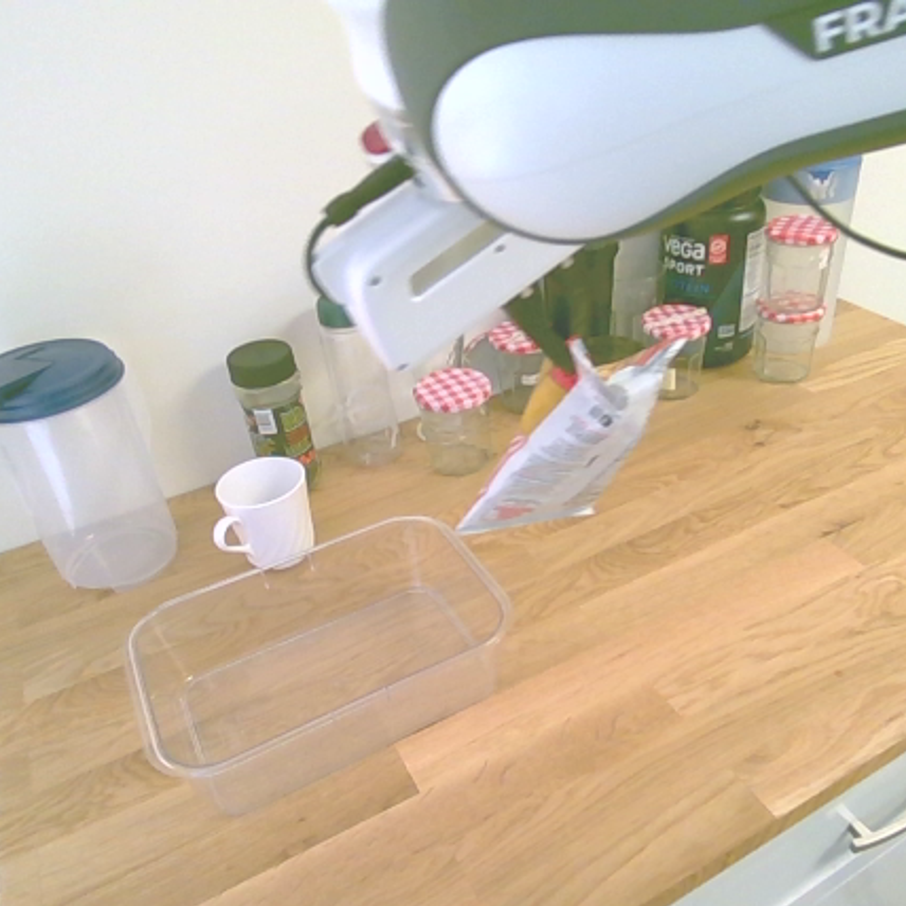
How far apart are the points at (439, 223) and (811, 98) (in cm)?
21.2
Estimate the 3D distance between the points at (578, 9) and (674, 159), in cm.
4.3
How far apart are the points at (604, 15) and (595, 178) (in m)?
0.039
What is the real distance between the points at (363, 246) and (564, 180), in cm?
17.5
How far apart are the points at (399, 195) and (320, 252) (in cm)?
4.4
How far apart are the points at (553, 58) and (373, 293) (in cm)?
20.4
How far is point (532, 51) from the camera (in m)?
0.197
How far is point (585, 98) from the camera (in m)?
0.201
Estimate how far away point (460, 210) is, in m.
0.381
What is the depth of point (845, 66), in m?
0.190
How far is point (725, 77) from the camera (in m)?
0.195
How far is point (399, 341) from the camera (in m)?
0.416
